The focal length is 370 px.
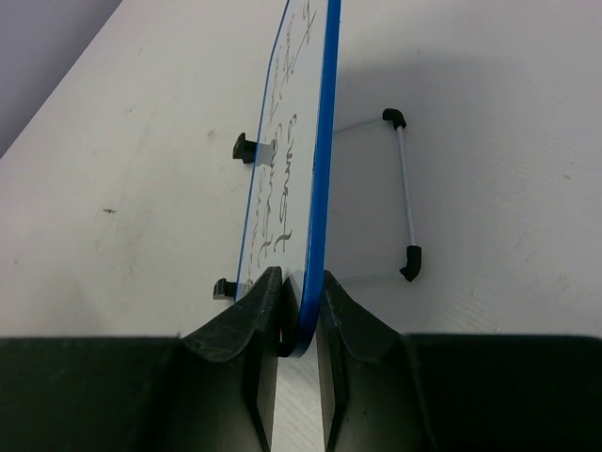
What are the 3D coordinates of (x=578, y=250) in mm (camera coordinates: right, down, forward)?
(178, 17, 233)

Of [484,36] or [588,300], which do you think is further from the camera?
[484,36]

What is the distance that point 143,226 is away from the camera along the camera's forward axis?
1.423 feet

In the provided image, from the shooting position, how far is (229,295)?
32.6 cm

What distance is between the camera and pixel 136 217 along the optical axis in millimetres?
446

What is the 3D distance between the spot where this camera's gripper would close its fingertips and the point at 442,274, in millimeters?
157

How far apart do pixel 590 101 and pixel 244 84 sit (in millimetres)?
346

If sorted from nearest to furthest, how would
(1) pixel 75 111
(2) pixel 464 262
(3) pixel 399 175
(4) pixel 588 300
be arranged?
(4) pixel 588 300 < (2) pixel 464 262 < (3) pixel 399 175 < (1) pixel 75 111

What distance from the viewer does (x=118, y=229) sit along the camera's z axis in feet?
1.49

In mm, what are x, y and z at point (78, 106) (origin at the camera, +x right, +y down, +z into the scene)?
(-383, -204, 636)

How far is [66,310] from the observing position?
0.44 meters

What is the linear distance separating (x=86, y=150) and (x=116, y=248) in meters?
0.22

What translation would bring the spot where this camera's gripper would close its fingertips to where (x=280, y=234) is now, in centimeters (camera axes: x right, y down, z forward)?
(-0.5, -1.5, 0.8)

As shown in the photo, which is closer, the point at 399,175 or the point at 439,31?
the point at 399,175

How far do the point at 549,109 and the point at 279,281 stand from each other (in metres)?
0.27

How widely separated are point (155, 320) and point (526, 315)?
0.32 meters

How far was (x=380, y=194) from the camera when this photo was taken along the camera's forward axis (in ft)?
1.02

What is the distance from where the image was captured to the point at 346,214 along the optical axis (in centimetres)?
31.8

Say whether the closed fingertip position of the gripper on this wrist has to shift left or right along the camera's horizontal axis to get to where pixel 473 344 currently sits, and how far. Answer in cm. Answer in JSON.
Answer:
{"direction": "right", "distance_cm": 1.9}

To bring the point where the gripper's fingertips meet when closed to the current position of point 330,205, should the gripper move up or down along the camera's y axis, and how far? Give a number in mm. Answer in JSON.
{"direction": "up", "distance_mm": 35}

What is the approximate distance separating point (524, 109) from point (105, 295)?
450 mm

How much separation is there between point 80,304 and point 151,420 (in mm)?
473

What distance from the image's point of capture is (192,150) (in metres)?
0.45

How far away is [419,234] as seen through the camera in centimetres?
28.3

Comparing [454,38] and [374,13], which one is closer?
[454,38]

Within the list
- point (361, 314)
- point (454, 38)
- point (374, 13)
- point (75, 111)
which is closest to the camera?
point (361, 314)

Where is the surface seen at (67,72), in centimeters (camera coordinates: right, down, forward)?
(-48.5, -31.7, 76.5)
